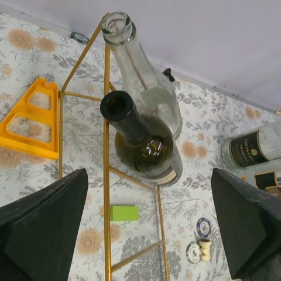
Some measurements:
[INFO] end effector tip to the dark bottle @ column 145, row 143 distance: 135 millimetres
